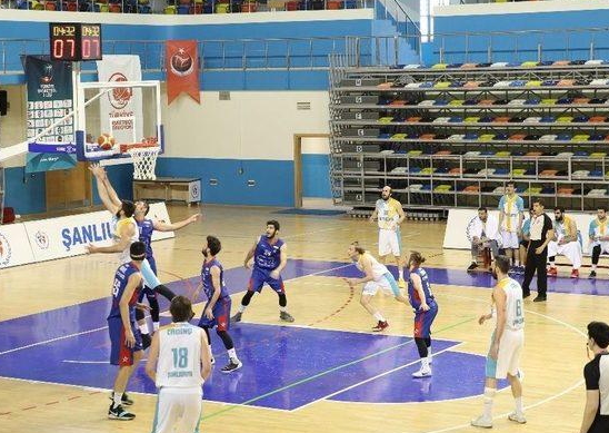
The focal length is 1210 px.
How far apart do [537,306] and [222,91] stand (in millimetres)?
19297

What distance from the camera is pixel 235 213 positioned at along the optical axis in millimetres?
36488

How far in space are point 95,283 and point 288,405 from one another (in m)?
10.3

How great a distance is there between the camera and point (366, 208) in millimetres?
35335

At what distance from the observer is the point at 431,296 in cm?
1567

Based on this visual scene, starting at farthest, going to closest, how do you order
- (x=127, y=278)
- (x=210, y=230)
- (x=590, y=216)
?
(x=210, y=230) → (x=590, y=216) → (x=127, y=278)

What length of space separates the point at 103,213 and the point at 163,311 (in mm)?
8212

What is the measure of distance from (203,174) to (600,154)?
13.4 metres

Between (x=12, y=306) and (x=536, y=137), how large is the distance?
16190 millimetres

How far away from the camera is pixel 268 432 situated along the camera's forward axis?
43.7 ft

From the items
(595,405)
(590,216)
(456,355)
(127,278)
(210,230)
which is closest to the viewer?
(595,405)

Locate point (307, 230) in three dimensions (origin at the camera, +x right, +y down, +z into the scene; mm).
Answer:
(73, 380, 31686)

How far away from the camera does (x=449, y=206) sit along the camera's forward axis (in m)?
33.8

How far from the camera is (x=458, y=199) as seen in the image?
34132mm

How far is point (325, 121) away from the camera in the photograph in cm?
3640

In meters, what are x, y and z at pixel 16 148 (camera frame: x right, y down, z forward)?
(-4.38, -1.03, 18.34)

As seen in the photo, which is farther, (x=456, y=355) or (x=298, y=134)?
(x=298, y=134)

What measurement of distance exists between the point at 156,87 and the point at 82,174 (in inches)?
605

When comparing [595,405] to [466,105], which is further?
[466,105]

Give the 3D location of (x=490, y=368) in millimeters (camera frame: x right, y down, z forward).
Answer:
(2033, 1662, 13133)

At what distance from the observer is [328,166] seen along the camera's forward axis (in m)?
37.2

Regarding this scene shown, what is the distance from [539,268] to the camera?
20962mm

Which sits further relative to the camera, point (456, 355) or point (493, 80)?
point (493, 80)
